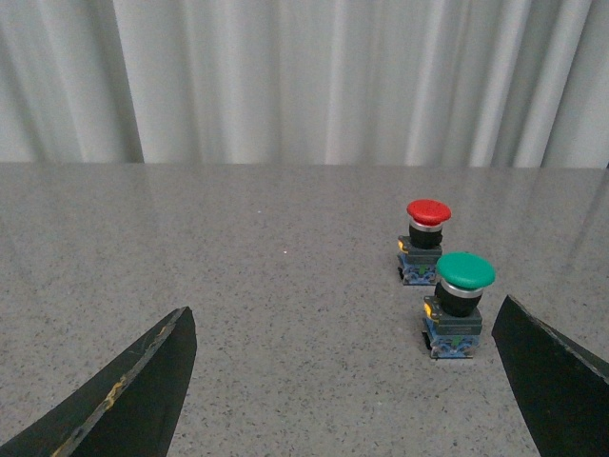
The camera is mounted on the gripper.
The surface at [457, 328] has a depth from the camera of 0.27 m.
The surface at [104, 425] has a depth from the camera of 0.06 m.
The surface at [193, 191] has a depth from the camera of 0.57 m.
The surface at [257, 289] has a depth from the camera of 0.36 m.
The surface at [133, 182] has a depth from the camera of 0.61 m.
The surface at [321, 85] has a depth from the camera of 0.62 m.
